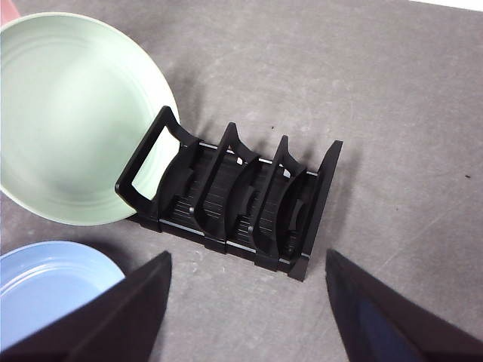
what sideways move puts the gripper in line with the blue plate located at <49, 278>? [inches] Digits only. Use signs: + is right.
-7.9
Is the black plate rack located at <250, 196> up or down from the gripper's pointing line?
down
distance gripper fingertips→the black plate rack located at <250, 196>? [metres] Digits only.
0.241
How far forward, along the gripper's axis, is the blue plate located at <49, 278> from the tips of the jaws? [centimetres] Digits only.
18.1
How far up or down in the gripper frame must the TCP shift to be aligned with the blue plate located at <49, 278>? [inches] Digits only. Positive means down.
5.7
